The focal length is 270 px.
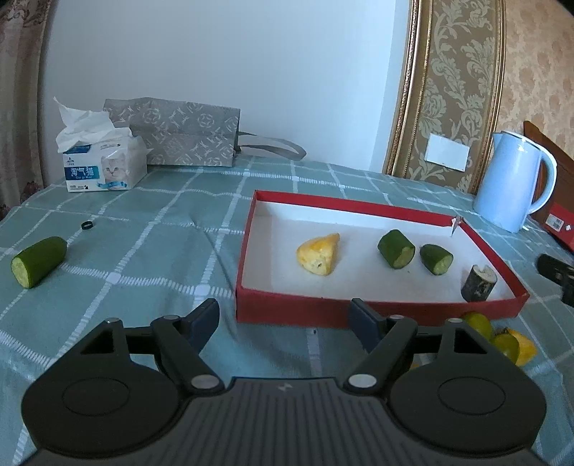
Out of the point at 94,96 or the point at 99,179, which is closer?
the point at 99,179

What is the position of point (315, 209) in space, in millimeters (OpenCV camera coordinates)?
(40, -37, 342)

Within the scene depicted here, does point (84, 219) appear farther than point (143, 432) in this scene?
Yes

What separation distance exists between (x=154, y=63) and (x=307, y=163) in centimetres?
57.1

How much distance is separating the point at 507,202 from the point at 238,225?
598 millimetres

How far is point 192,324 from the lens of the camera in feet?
0.334

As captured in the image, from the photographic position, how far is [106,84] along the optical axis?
2.027ft

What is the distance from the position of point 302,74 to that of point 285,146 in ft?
0.902

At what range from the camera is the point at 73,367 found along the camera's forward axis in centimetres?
5.2

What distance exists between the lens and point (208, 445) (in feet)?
0.127

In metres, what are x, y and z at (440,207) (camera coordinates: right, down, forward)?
(0.336, -0.067, 0.506)

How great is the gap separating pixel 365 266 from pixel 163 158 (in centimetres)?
40.1

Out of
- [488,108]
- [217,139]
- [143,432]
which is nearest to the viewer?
[143,432]

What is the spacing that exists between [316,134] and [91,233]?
67.0cm

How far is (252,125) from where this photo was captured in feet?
2.413

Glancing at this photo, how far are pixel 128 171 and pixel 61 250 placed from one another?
0.191m

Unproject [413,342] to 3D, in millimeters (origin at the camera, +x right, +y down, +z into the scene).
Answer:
(46, 37, 84)

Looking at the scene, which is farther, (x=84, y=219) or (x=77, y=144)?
(x=77, y=144)

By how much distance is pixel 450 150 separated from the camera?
695mm

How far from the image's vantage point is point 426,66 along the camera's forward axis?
0.569 meters

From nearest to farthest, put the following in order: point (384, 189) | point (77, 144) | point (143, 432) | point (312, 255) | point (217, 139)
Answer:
1. point (143, 432)
2. point (312, 255)
3. point (77, 144)
4. point (217, 139)
5. point (384, 189)

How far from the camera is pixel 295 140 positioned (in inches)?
30.11

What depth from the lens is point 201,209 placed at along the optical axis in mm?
338
